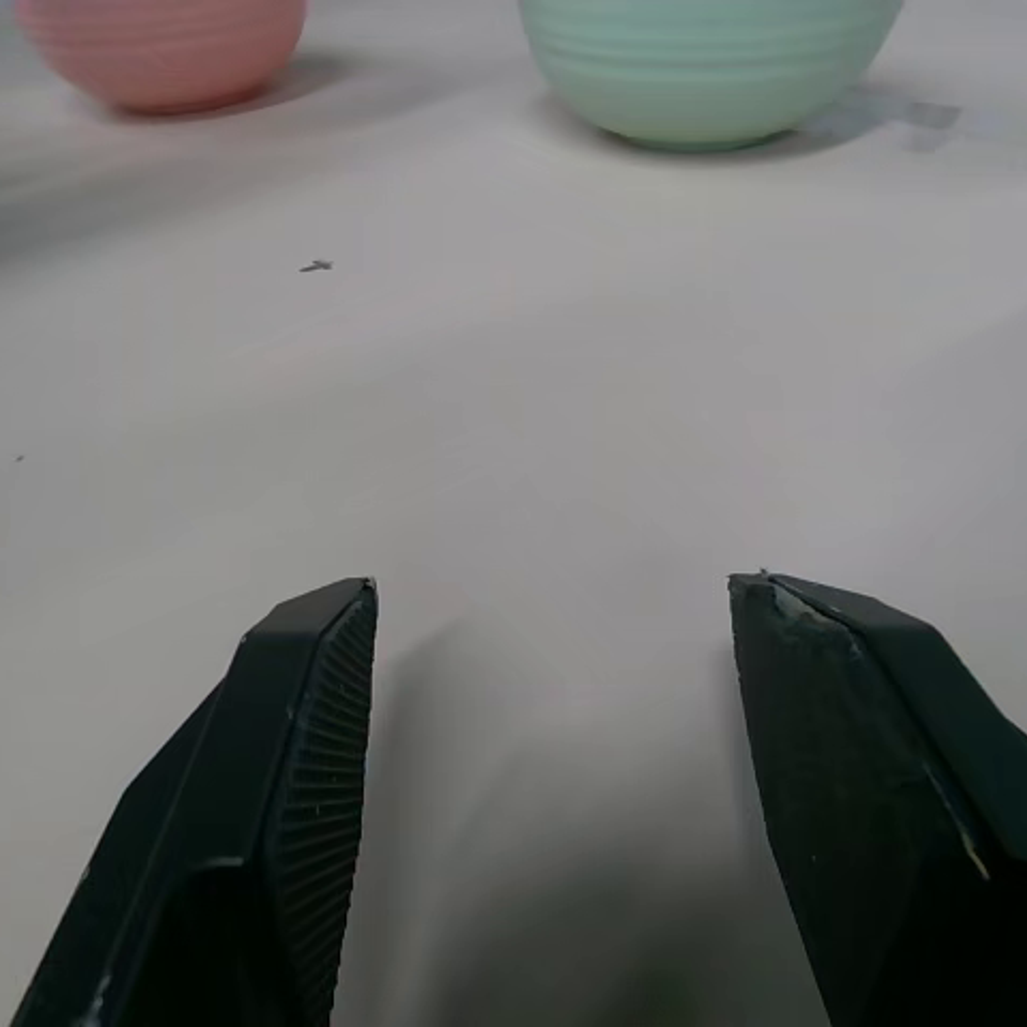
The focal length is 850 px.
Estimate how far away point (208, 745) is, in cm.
6.6
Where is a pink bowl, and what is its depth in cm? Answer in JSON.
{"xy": [144, 54], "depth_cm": 31.4}
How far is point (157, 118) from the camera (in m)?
0.356
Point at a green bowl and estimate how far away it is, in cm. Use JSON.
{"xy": [664, 73], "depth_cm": 23.9}
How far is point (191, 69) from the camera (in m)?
0.325
